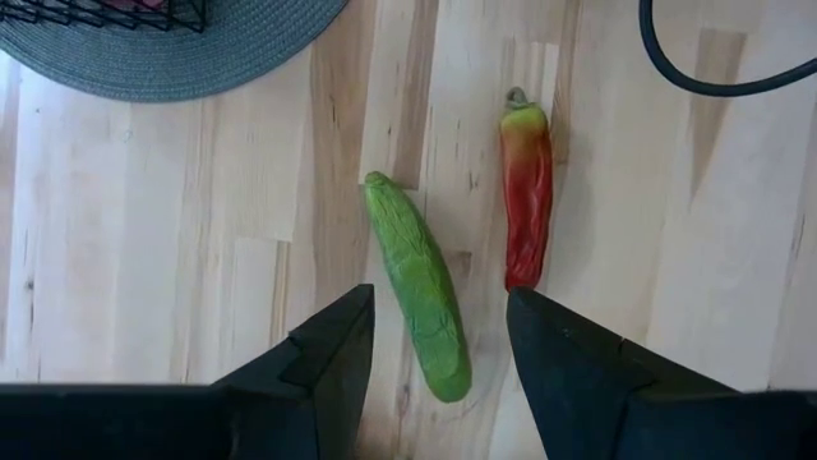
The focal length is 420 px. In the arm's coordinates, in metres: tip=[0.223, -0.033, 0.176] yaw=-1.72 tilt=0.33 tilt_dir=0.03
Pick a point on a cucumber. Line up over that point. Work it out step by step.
Cucumber: pixel (419, 288)
Going straight down, the gripper lands at: (442, 256)
Offset right in the picture ≈ -0.015 m
Offset up in the picture ≈ -0.020 m
Picture right, in the arm's axes = (cos(yaw), sin(yaw)) = (cos(-1.72), sin(-1.72)) = (-0.149, -0.989)
Picture up, in the arm's axes = (-sin(yaw), cos(yaw)) = (0.989, -0.149)
Move = offset right × picture right + offset up × picture up = -0.015 × (-0.149, -0.989) + (-0.020) × (0.989, -0.149) = (-0.018, 0.018) m
New position = tip + move = (0.223, -0.033) + (-0.018, 0.018) = (0.205, -0.015) m
Length of the move = √((-0.018)² + 0.018²) = 0.025 m
Lined up to begin with (within 0.02 m)? 0.025 ≥ 0.02, so no
